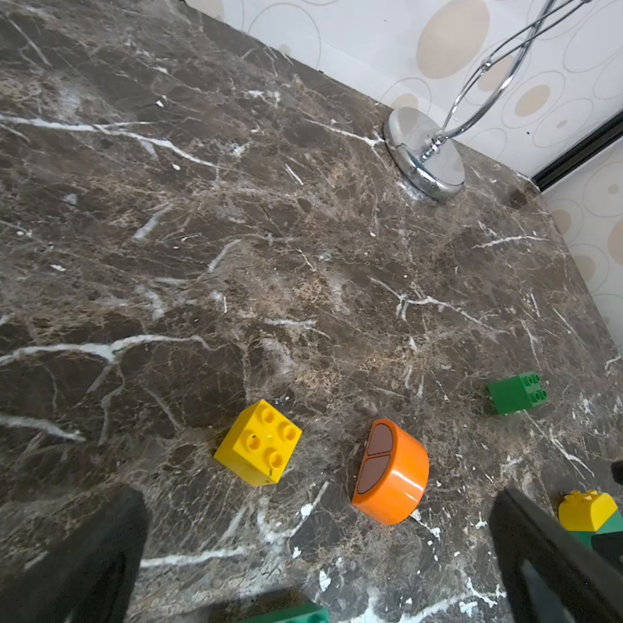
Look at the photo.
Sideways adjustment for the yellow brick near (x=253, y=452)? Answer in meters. left by 0.034 meters
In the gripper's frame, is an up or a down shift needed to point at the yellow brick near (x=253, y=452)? down
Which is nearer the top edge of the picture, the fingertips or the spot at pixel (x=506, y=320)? the spot at pixel (x=506, y=320)
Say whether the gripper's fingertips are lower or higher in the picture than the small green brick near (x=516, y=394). lower
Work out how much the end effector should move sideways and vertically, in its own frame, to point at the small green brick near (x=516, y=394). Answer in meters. right by 0.207 meters / down by 0.145 meters
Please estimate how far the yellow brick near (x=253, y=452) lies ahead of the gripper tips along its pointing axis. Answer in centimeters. roughly 7.3 centimeters
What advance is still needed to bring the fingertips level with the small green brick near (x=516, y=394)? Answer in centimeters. roughly 22.2 centimeters
